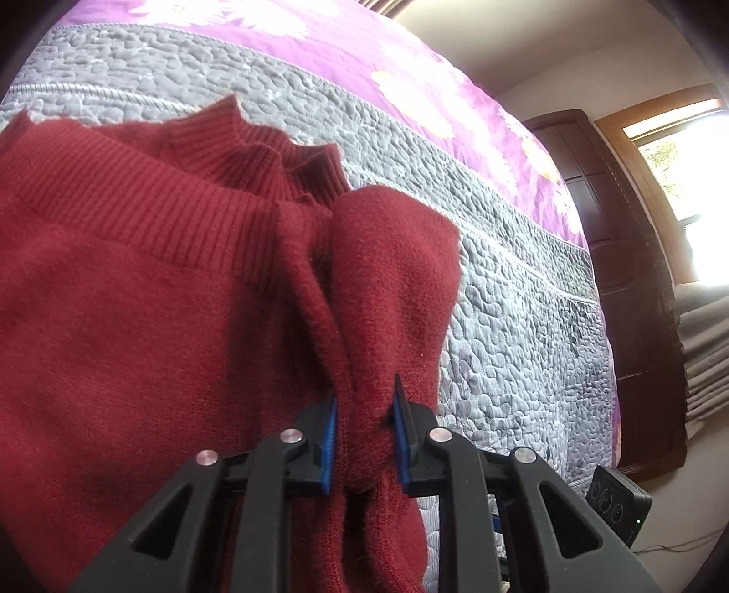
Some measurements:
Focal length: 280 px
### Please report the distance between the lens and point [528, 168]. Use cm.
Maybe 67.9 cm.

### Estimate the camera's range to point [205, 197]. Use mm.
Somewhere near 141 mm.

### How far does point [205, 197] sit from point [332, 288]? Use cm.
Straight line: 10.1 cm.

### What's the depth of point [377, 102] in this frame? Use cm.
I'd estimate 34.4 cm.

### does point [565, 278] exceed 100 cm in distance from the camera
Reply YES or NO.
NO

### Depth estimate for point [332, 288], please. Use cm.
13.2 cm.

